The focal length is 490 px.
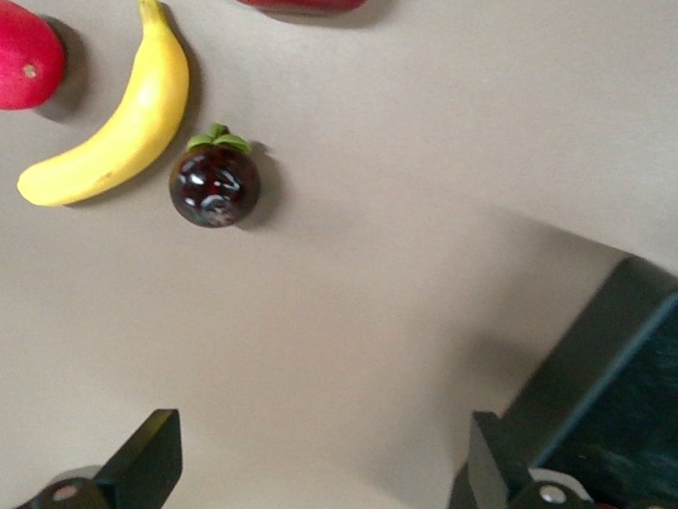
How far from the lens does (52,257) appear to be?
1.446 feet

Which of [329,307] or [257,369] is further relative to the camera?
[257,369]

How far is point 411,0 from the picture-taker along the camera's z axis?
0.305 metres

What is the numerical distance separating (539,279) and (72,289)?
39.1 cm

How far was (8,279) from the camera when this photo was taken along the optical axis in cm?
46.2

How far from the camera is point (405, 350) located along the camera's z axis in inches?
14.38

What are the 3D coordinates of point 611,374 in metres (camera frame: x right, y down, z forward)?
(0.130, 0.057, 0.228)

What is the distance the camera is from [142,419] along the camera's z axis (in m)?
0.458

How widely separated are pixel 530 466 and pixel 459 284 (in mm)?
128

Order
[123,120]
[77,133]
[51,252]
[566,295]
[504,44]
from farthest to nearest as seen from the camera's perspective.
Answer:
[51,252]
[77,133]
[123,120]
[566,295]
[504,44]

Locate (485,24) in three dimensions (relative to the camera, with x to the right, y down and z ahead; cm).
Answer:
(9.0, -14.1, 29.7)

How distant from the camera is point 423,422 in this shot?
1.233 feet

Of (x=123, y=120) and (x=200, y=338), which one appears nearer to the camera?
(x=123, y=120)

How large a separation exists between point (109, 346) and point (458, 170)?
341 mm

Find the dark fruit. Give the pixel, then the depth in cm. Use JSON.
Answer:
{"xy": [213, 185], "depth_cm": 32.2}

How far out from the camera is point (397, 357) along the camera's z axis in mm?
368

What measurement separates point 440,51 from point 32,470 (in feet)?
1.847

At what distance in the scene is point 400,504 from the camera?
40.1 cm
